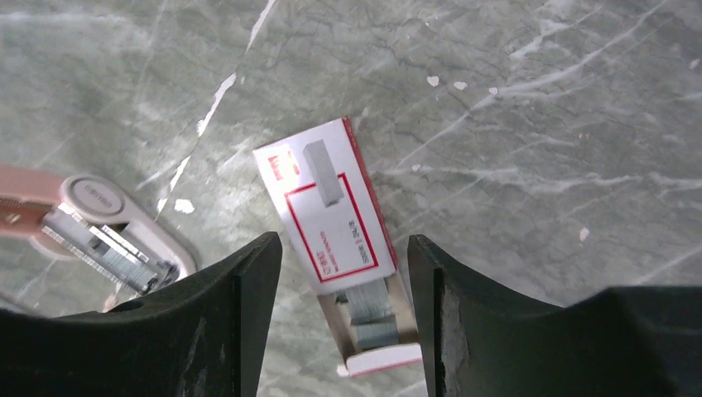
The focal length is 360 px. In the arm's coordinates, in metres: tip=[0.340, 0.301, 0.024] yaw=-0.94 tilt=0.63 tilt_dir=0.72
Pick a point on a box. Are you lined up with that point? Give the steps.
Box: at (326, 211)
Where the gripper would land if lowered vertically: (343, 241)
Offset right in the image: about -0.007 m
Offset up in the image: about 0.014 m
Image right, in the arm's axes = (cos(yaw), sin(yaw)) = (cos(-0.94), sin(-0.94)) = (0.590, -0.808)
Image up, in the arm's axes = (-sin(yaw), cos(yaw)) = (0.808, 0.590)
Move = offset right * image right + offset up * image up = -0.007 * (0.590, -0.808) + 0.014 * (0.808, 0.590) = (0.007, 0.014) m
Target = tip + move = (0.340, 0.301) + (0.007, 0.014) = (0.347, 0.315) m
Length of the move = sqrt(0.007^2 + 0.014^2) = 0.016 m
Lined up (within 0.02 m)? 0.016 < 0.02, so yes
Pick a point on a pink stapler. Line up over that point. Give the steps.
Pink stapler: at (99, 236)
Where the gripper would land if lowered vertically: (343, 241)
Offset right in the image: about -0.103 m
Offset up in the image: about 0.002 m
Image right, in the arm's axes = (cos(yaw), sin(yaw)) = (cos(-0.94), sin(-0.94)) = (0.590, -0.808)
Image up, in the arm's axes = (-sin(yaw), cos(yaw)) = (0.808, 0.590)
Move = offset right * image right + offset up * image up = -0.103 * (0.590, -0.808) + 0.002 * (0.808, 0.590) = (-0.059, 0.084) m
Target = tip + move = (0.340, 0.301) + (-0.059, 0.084) = (0.281, 0.385) m
Length of the move = sqrt((-0.059)^2 + 0.084^2) = 0.103 m
Lined up to begin with (within 0.02 m)? 0.103 >= 0.02, so no
